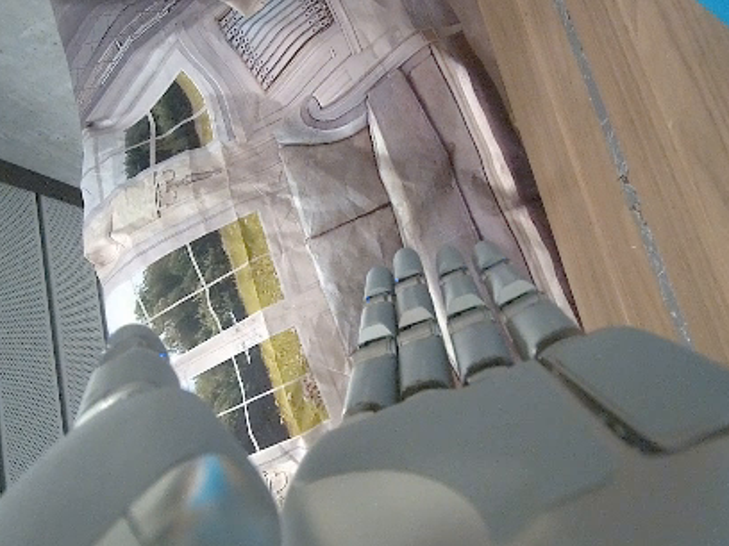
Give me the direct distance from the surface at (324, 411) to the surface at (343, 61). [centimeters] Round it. Just about 53 cm.
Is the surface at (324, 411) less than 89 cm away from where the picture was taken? yes
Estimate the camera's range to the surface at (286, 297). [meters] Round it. Roughly 0.63 m.
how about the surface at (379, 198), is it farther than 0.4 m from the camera yes
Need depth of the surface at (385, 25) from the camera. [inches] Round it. Looks like 26 in.
